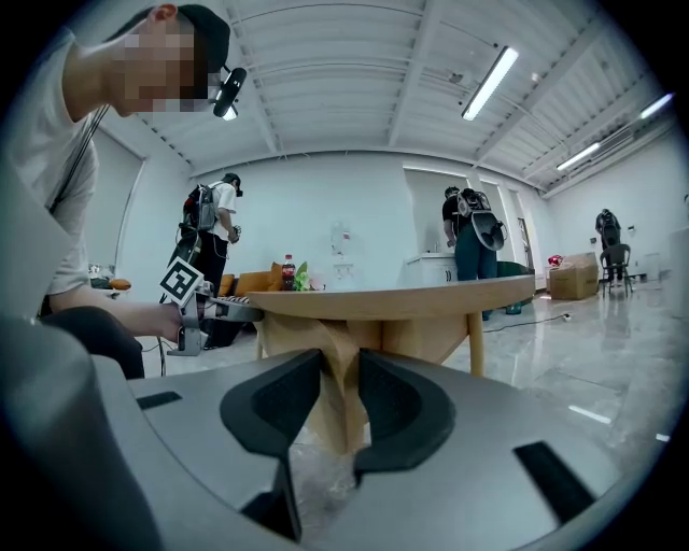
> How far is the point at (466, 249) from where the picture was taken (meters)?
1.40 m
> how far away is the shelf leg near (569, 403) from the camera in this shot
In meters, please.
Not in the image
